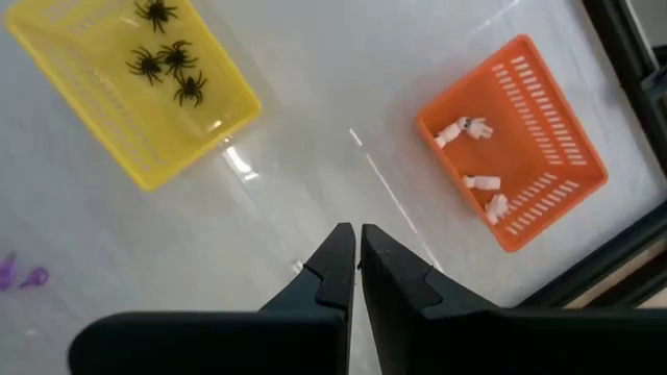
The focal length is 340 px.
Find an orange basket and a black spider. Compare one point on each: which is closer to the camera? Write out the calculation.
Orange basket: pixel (538, 152), depth ≈ 34.1 cm
Black spider: pixel (147, 68), depth ≈ 29.2 cm
Compare the depths: 29.2 < 34.1
Closer to the camera: black spider
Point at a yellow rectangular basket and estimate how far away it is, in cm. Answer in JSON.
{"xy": [79, 35], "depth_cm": 27.3}
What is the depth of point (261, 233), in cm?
33.1
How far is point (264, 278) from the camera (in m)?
0.339
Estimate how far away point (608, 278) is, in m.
0.374
